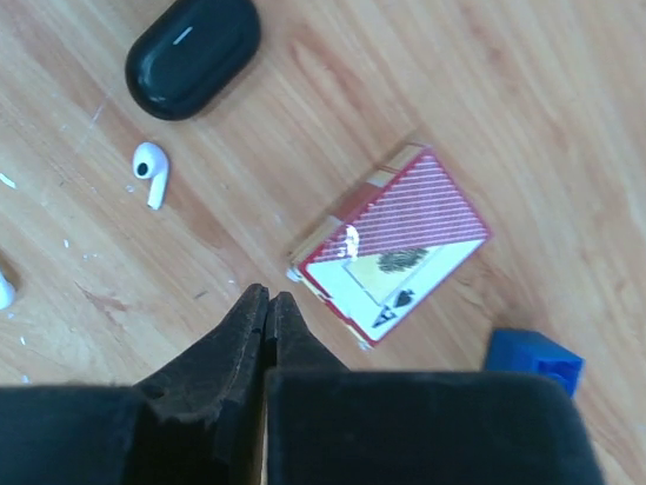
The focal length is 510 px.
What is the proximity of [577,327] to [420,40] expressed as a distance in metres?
0.211

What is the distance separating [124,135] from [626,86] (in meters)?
0.282

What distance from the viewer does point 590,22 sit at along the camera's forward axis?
285mm

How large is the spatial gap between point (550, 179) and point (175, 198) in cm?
21.4

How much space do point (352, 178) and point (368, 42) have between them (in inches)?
2.67

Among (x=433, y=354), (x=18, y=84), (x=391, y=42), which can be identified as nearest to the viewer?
(x=18, y=84)

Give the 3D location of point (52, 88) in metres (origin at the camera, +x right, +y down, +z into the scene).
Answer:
(-0.121, -0.069, 0.216)

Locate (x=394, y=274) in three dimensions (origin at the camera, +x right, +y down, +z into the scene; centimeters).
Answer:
(3.7, 1.7, 26.6)

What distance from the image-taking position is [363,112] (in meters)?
0.260

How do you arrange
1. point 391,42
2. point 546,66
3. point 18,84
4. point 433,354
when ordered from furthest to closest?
point 433,354 > point 546,66 > point 391,42 > point 18,84

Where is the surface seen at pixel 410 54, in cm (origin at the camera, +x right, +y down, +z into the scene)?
(4.4, -9.6, 26.0)

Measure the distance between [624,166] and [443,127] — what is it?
0.126 meters

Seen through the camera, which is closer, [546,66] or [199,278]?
[199,278]

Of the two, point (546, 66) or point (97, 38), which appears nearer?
point (97, 38)

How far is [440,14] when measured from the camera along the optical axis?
25.9 centimetres

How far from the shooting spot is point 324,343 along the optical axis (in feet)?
0.947

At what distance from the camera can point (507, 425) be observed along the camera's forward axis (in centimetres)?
3.3

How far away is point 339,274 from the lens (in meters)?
0.257

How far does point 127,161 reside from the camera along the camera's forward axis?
9.20 inches

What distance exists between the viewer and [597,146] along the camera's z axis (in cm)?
30.7

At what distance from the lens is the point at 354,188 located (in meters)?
0.270

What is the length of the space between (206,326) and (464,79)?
0.190m
